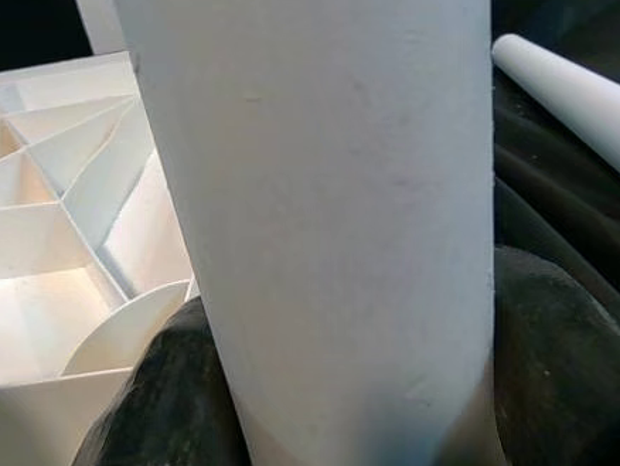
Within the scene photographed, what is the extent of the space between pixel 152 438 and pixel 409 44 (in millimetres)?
46

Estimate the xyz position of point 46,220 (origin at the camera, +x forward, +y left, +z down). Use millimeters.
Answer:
(261, 121, -6)

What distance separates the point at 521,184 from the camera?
0.300 metres

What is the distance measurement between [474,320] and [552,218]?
0.225 meters

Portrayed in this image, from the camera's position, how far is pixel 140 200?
0.302 m

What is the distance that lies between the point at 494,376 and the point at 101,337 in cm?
13.6

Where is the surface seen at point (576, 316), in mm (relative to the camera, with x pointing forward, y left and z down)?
(66, -30, 10)

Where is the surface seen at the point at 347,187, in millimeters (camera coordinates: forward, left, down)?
(55, -4, -4)

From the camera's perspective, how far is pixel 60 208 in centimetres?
26.2

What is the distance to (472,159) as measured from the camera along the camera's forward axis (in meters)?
0.059

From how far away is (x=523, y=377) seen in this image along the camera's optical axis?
0.065 metres

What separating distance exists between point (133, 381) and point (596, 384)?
5.0 cm

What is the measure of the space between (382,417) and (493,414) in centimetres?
1.7

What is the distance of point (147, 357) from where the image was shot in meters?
0.069

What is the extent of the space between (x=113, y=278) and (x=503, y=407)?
0.642 ft

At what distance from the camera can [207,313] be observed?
0.218ft

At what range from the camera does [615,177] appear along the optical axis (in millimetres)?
281

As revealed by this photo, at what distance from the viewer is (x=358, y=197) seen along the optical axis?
5.5cm
